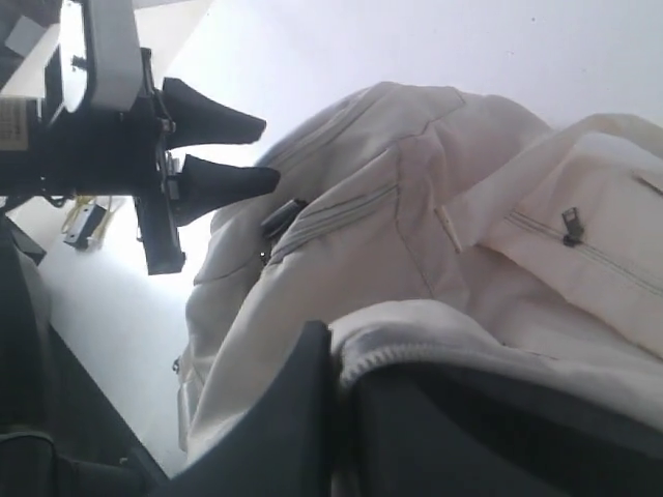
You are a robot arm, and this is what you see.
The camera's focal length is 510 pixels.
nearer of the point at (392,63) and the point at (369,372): the point at (369,372)
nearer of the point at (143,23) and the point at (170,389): the point at (170,389)
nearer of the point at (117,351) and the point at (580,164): the point at (580,164)
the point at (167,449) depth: 583 mm
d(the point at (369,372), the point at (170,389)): 601 mm
